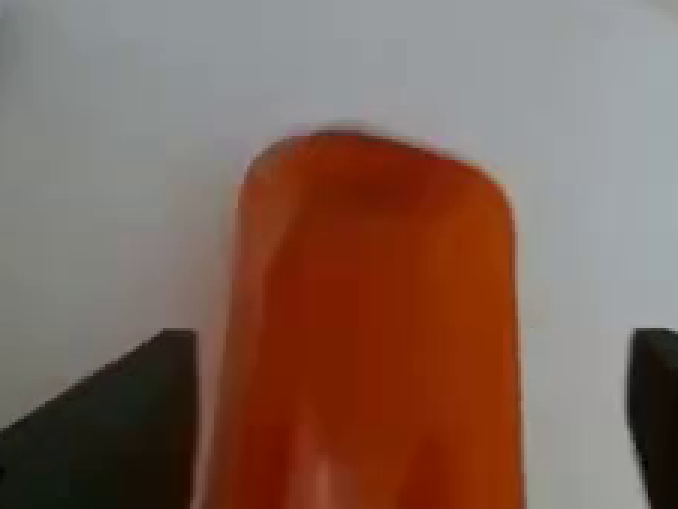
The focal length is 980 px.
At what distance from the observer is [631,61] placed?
182 mm

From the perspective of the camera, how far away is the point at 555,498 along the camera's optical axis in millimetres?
175

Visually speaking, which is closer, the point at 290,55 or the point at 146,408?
the point at 146,408

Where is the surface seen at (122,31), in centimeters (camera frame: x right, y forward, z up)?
(-3.4, 14.9, 3.5)

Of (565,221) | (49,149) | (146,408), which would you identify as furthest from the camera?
(565,221)

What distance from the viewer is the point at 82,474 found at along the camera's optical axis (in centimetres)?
7.1

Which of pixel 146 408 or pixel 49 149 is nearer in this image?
pixel 146 408

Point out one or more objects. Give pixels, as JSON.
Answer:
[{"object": "red-orange bottle", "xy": [372, 362]}]

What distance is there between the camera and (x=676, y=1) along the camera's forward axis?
18.5 cm

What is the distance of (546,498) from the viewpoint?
174 millimetres

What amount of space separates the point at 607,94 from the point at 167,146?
0.083 m

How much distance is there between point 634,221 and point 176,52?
9.0 cm

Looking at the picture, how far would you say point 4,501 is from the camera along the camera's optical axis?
2.62 inches

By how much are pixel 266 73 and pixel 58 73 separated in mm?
33

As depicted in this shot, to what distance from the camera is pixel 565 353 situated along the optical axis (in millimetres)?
176

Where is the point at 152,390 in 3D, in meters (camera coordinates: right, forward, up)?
(-0.017, 0.087, -0.012)

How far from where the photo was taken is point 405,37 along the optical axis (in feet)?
0.544
